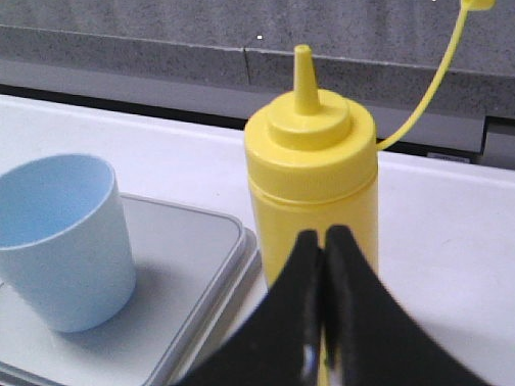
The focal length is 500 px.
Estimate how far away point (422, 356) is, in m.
0.067
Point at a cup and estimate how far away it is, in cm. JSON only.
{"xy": [65, 258], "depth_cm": 25.5}
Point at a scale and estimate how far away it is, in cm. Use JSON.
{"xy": [195, 257], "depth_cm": 34.0}
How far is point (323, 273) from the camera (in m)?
0.093
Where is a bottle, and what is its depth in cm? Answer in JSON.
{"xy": [311, 146], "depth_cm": 20.8}
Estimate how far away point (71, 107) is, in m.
0.599
